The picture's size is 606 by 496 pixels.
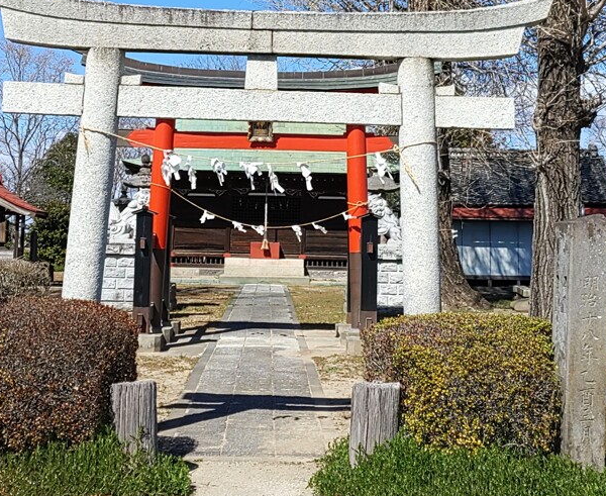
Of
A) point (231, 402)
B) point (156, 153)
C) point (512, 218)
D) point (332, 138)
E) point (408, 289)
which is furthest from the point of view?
point (512, 218)

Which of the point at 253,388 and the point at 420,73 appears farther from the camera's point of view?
the point at 253,388

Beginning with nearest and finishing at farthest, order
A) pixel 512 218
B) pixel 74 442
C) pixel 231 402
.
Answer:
pixel 74 442 < pixel 231 402 < pixel 512 218

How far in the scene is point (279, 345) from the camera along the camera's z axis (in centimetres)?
1222

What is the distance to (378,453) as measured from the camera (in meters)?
5.11

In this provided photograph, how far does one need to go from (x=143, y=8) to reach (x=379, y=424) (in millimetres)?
4177

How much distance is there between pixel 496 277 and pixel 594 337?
22.7m

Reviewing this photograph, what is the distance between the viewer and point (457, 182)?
1095 inches

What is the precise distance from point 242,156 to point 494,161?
743 centimetres

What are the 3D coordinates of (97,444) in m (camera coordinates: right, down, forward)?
(-1.35, 1.29, 5.16)

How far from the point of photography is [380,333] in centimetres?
566

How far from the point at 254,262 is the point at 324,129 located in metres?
6.78

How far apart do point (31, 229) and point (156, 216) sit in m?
12.2

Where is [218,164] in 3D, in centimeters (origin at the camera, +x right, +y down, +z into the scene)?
(-172, -171, 1596)

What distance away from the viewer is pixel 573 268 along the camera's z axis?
5.14 m

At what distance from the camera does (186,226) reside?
92.9 ft

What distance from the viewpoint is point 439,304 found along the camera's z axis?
6825 mm

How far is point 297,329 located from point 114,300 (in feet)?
15.0

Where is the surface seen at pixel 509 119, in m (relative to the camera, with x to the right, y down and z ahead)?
(1.88, -1.16, 7.00)

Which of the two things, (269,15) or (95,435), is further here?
(269,15)

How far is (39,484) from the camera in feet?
15.7

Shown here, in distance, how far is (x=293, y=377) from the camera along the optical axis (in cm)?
956

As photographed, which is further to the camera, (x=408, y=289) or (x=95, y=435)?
(x=408, y=289)
